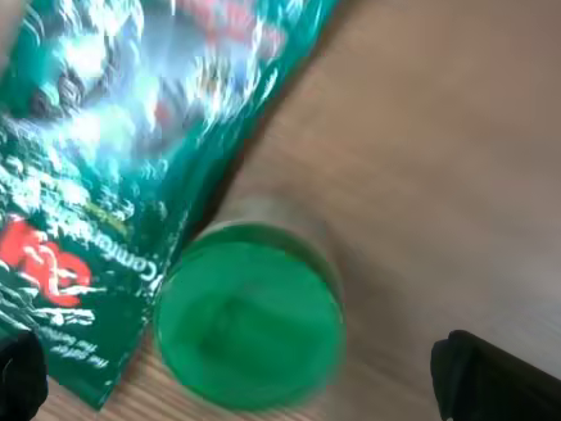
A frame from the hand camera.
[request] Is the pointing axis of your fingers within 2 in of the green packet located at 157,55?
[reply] nope
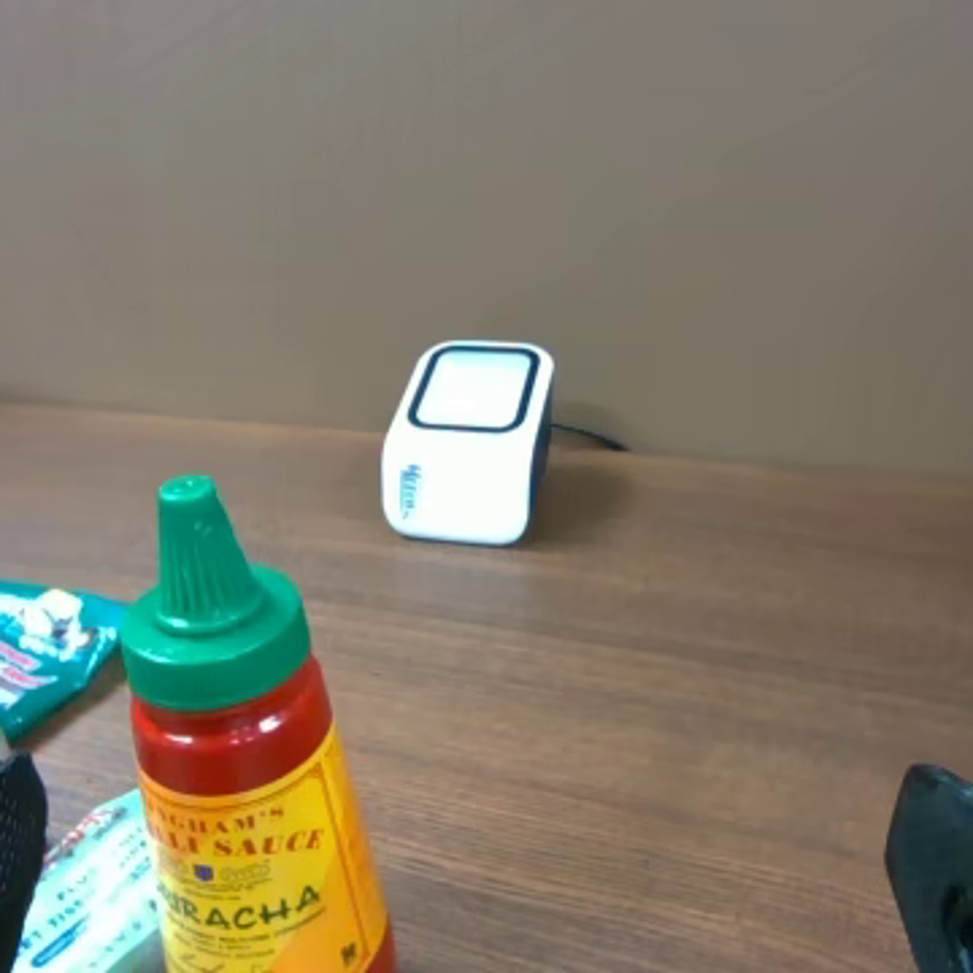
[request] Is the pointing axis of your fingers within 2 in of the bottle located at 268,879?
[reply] nope
